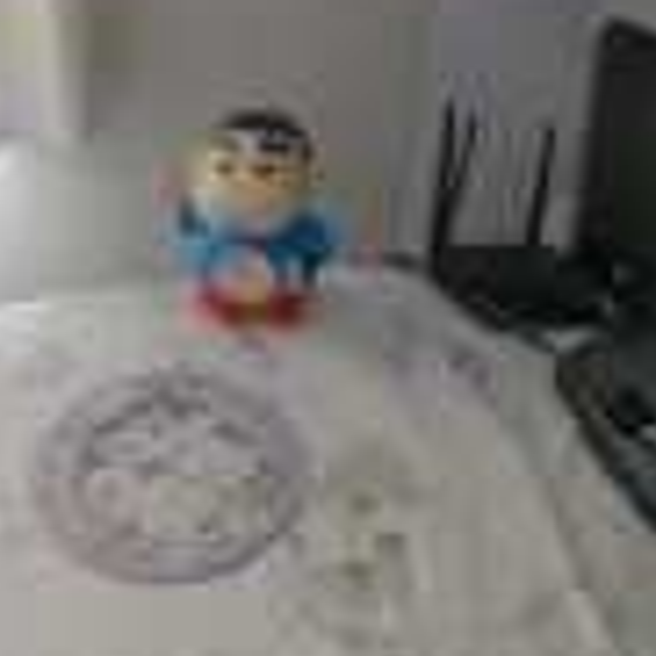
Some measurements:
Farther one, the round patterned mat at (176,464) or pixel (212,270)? Of the round patterned mat at (176,464) and pixel (212,270), the camera is farther from pixel (212,270).
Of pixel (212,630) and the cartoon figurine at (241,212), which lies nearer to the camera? Pixel (212,630) and the cartoon figurine at (241,212) differ in depth, and the closer of them is pixel (212,630).
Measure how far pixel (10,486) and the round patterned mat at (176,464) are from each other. As the crow flies, pixel (10,486) to the round patterned mat at (176,464) is 13.9 centimeters.
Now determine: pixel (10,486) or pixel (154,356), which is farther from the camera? Ranking pixel (10,486) and pixel (154,356) by depth, the farther comes out as pixel (154,356).
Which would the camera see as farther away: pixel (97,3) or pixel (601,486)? In this photo, of pixel (97,3) and pixel (601,486), the more distant one is pixel (97,3).
